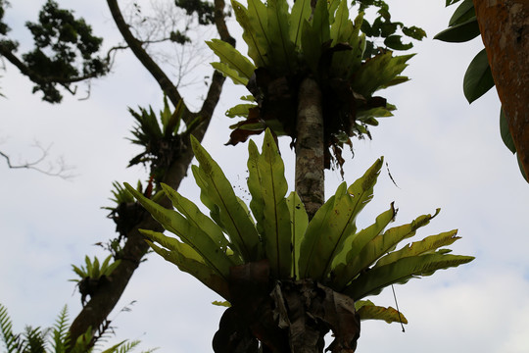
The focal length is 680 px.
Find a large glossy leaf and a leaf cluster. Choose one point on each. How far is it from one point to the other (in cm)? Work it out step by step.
Large glossy leaf: pixel (271, 204), depth ~ 319.4 cm
Leaf cluster: pixel (290, 233), depth ~ 321.9 cm
Difference across the image ~ 16.6 cm
Depth difference = 321.9 - 319.4 = 2.5 cm
Distance = sqrt(difference across the image**2 + depth difference**2) = sqrt(16.6**2 + 2.5**2) = 16.8 cm
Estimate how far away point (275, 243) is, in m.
3.217
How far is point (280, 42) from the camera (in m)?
4.192
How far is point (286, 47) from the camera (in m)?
4.201
